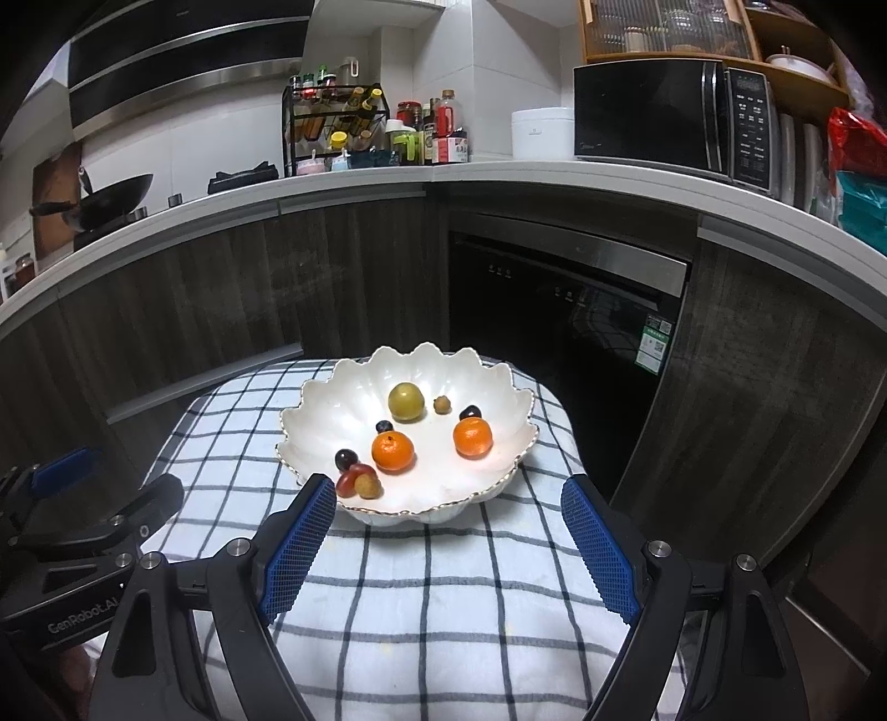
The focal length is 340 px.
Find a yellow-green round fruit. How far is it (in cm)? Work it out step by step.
Location: (404, 399)
Edges: (397, 384), (414, 419)
Apparent span = sqrt((414 - 397)^2 + (419 - 384)^2) = 39 px
Real span ≈ 5.0 cm
Distance from the camera = focal length * real span / apparent span = 340 * 5.0 / 39 = 43.6 cm
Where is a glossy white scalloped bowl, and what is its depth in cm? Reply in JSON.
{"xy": [340, 411], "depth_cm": 44.2}
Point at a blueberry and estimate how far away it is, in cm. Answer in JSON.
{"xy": [346, 456], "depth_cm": 36.3}
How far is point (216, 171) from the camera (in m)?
0.830
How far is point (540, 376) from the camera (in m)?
0.709
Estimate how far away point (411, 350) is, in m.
0.980
